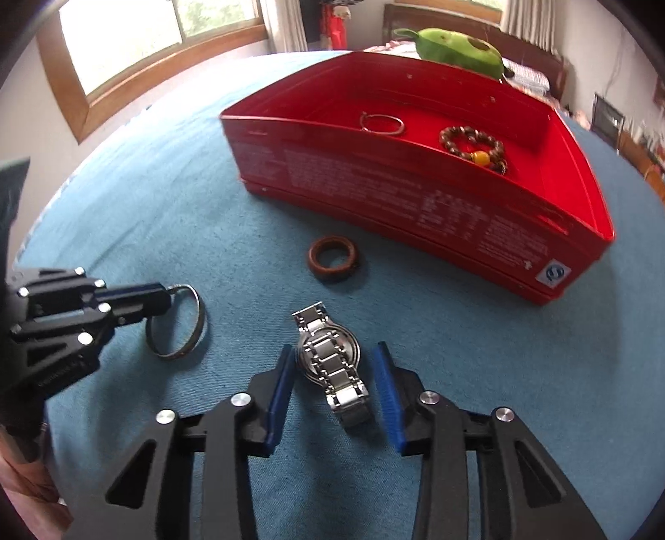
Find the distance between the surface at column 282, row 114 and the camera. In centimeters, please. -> 19.2 cm
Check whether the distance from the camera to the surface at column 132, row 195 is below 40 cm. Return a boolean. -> true
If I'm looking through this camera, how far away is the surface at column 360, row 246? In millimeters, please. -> 151 mm
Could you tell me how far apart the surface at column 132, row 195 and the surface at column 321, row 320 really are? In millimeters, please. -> 256 mm
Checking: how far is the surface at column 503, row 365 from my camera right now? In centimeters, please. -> 10.7 cm
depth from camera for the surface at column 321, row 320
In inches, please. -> 4.9 in
